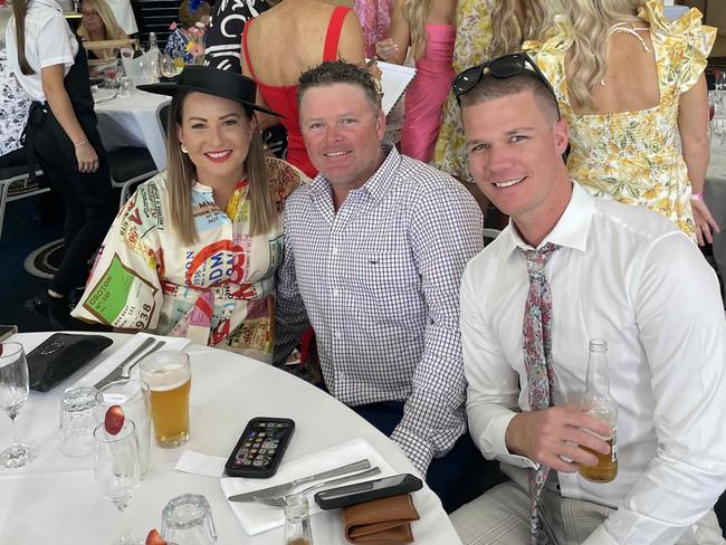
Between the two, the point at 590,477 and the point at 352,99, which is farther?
the point at 352,99

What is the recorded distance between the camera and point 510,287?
5.04ft

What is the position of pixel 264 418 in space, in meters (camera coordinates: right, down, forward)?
(-0.19, 0.27, 1.39)

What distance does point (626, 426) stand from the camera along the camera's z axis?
1.43 metres

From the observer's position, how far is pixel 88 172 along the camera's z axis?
3834 millimetres

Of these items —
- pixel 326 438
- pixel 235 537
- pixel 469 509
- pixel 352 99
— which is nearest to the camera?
pixel 235 537

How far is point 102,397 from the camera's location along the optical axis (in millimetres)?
1423

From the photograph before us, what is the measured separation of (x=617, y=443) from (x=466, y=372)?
1.24ft

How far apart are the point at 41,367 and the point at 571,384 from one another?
1.10 metres

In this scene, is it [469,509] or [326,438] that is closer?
[326,438]

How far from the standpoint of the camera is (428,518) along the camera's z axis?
44.3 inches

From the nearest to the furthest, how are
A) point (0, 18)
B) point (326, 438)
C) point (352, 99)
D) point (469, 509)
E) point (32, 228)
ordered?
point (326, 438) → point (469, 509) → point (352, 99) → point (0, 18) → point (32, 228)

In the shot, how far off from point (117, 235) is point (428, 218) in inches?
34.1

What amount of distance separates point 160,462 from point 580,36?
1.63 meters

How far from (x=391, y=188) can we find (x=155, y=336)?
0.68 meters

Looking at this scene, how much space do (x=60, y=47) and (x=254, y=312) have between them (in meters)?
2.03

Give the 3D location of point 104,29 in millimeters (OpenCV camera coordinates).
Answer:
(-2264, -2127, 6477)

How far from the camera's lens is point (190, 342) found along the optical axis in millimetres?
1724

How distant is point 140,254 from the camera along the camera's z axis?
6.67 feet

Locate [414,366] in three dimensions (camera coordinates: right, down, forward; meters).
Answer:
(0.14, 0.25, 1.96)

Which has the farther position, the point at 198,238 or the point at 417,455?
the point at 198,238

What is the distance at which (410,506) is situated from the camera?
1096 millimetres

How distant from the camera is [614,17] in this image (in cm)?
210
